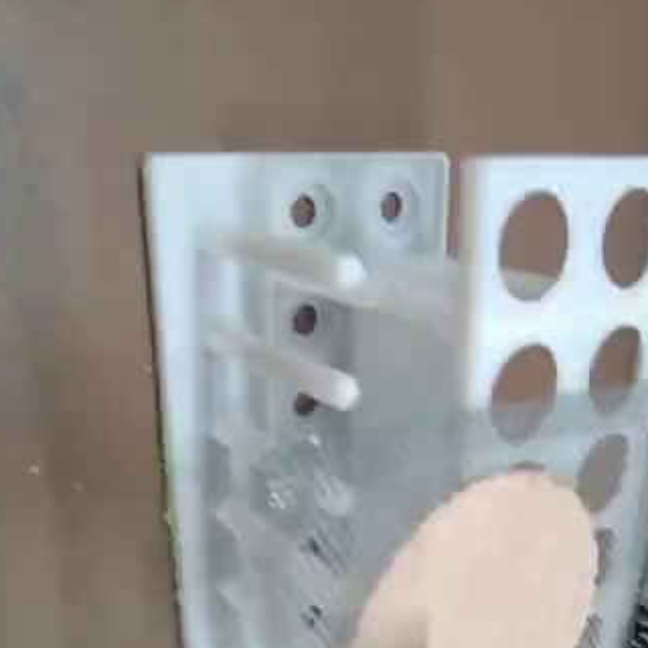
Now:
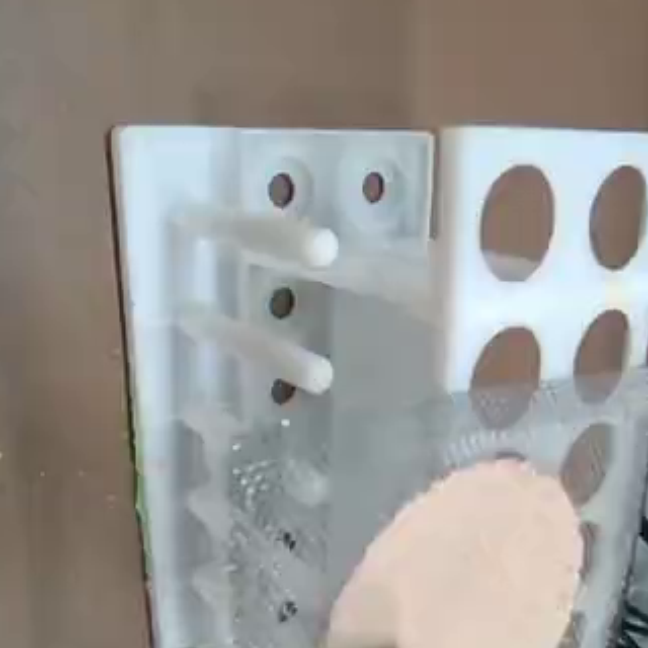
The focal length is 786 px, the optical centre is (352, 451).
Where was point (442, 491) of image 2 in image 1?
[463, 500]
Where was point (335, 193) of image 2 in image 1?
[355, 213]
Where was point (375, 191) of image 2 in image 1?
[393, 210]
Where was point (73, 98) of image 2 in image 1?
[107, 130]
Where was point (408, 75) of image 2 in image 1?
[423, 99]
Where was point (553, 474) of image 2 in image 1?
[570, 484]
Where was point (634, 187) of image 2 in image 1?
[645, 208]
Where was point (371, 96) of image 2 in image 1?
[388, 119]
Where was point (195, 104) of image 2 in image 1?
[221, 132]
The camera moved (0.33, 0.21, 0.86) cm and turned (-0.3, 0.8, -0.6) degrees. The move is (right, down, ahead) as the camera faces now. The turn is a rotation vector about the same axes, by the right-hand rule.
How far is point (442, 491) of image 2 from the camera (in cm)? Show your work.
Match in image 1: (463, 500)
Lens distortion: small
Without the rotation = (463, 500) rotated by (0.3, -0.8, 0.6) degrees = (451, 497)
Disparity in x = 451 - 442 = 9 px, too small to triangulate
Estimated depth: about 16.6 cm
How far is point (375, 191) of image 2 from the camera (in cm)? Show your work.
Match in image 1: (393, 210)
Lens distortion: small
Without the rotation = (393, 210) rotated by (0.3, -0.8, 0.6) degrees = (385, 206)
Disparity in y = 206 - 191 = 15 px
Pixels from centre = 206 - 451 = -245 px
Depth = (focal length * move down - pixels from centre * move ahead) / disparity = (786 * 0.21 - (-245) * 0.86) / 15 = (165.06 - (-210.7)) / 15 = 375.76 / 15 = 25.1 cm
